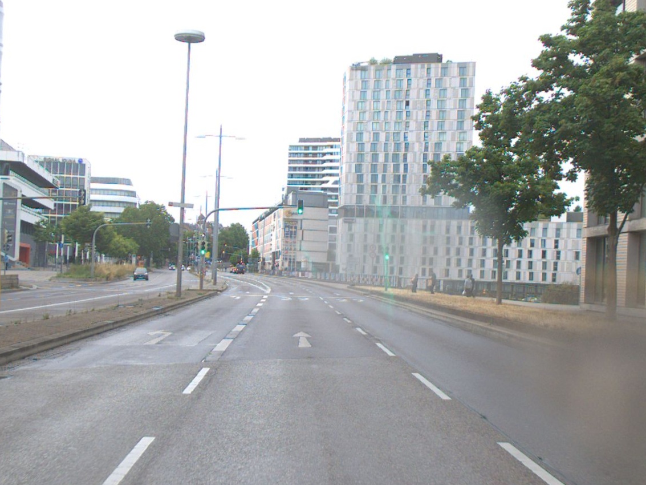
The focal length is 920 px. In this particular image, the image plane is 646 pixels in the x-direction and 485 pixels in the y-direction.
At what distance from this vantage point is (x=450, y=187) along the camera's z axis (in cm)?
4393

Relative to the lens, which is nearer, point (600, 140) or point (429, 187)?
point (600, 140)

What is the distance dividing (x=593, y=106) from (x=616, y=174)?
8.87 feet

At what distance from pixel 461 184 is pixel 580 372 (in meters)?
29.5

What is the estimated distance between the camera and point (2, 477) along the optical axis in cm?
672

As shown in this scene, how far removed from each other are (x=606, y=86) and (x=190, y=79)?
24323 mm

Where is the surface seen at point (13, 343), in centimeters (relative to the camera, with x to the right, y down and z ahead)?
(-535, 167, 1582)

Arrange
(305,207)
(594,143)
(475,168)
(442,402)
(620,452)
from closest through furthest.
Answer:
(620,452)
(442,402)
(594,143)
(475,168)
(305,207)

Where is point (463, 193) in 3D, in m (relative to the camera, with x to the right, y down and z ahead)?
(6.92, -2.27, 45.41)

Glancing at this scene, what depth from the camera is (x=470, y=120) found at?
44.1m

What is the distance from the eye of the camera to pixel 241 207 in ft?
202

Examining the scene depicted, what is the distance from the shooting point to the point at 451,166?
44061mm

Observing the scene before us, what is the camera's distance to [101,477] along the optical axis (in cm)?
693

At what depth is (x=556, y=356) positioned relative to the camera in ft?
60.2

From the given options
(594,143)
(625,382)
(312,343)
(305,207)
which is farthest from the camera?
(305,207)

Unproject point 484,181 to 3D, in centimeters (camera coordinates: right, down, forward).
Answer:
(811, -288, 4626)

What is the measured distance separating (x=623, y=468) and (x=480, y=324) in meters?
18.4

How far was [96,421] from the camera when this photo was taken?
9.44 metres

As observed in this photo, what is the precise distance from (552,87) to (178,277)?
22.1 metres

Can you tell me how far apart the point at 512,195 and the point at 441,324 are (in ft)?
47.5

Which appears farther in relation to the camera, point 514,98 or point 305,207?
point 305,207

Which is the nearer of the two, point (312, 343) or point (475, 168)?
point (312, 343)

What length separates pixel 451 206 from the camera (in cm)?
4545
